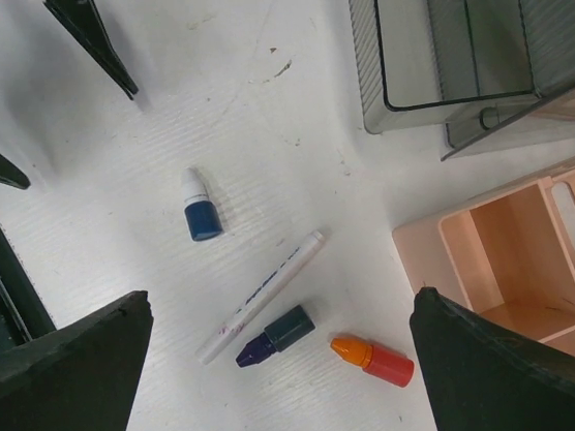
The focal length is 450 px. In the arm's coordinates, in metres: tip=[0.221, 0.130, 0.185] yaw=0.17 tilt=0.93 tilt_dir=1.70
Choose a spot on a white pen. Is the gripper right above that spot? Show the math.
White pen: pixel (276, 280)
Spot straight below the gripper: (272, 283)
Gap right in the image: about 0.002 m
Gap up in the image: about 0.003 m
Image right, in the arm's axes = (cos(yaw), sin(yaw)) = (cos(0.17), sin(0.17)) = (0.986, 0.169)
Image up, in the arm's axes = (-sin(yaw), cos(yaw)) = (-0.169, 0.986)
Move = gap right * image right + gap up * image up = 0.002 * (0.986, 0.169) + 0.003 * (-0.169, 0.986) = (0.001, 0.003) m
Target = tip + move = (0.221, 0.130) + (0.001, 0.003) = (0.222, 0.133) m
Distance to move = sqrt(0.001^2 + 0.003^2) = 0.003 m
Lined up (within 0.02 m)? 0.003 < 0.02, so yes
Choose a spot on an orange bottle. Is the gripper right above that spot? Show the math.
Orange bottle: pixel (383, 363)
Spot straight below the gripper: (272, 283)
Gap right in the image: about 0.076 m
Gap up in the image: about -0.055 m
Image right, in the arm's axes = (cos(yaw), sin(yaw)) = (cos(0.17), sin(0.17)) = (0.986, 0.169)
Image up, in the arm's axes = (-sin(yaw), cos(yaw)) = (-0.169, 0.986)
Move = gap right * image right + gap up * image up = 0.076 * (0.986, 0.169) + (-0.055) * (-0.169, 0.986) = (0.084, -0.041) m
Target = tip + move = (0.221, 0.130) + (0.084, -0.041) = (0.305, 0.089) m
Distance to move = sqrt(0.084^2 + (-0.041)^2) = 0.093 m
Lined up (within 0.02 m)? 0.093 >= 0.02, so no
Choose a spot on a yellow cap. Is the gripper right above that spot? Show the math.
Yellow cap: pixel (353, 349)
Spot straight below the gripper: (272, 283)
Gap right in the image: about 0.055 m
Gap up in the image: about -0.046 m
Image right, in the arm's axes = (cos(yaw), sin(yaw)) = (cos(0.17), sin(0.17)) = (0.986, 0.169)
Image up, in the arm's axes = (-sin(yaw), cos(yaw)) = (-0.169, 0.986)
Move = gap right * image right + gap up * image up = 0.055 * (0.986, 0.169) + (-0.046) * (-0.169, 0.986) = (0.062, -0.036) m
Target = tip + move = (0.221, 0.130) + (0.062, -0.036) = (0.283, 0.094) m
Distance to move = sqrt(0.062^2 + (-0.036)^2) = 0.072 m
Lined up (within 0.02 m)? 0.072 >= 0.02, so no
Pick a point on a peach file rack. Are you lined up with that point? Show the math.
Peach file rack: pixel (563, 248)
Spot straight below the gripper: (272, 283)
Gap right in the image: about 0.159 m
Gap up in the image: about 0.020 m
Image right, in the arm's axes = (cos(yaw), sin(yaw)) = (cos(0.17), sin(0.17)) = (0.986, 0.169)
Image up, in the arm's axes = (-sin(yaw), cos(yaw)) = (-0.169, 0.986)
Move = gap right * image right + gap up * image up = 0.159 * (0.986, 0.169) + 0.020 * (-0.169, 0.986) = (0.153, 0.047) m
Target = tip + move = (0.221, 0.130) + (0.153, 0.047) = (0.374, 0.177) m
Distance to move = sqrt(0.153^2 + 0.047^2) = 0.160 m
Lined up (within 0.02 m)? 0.160 >= 0.02, so no
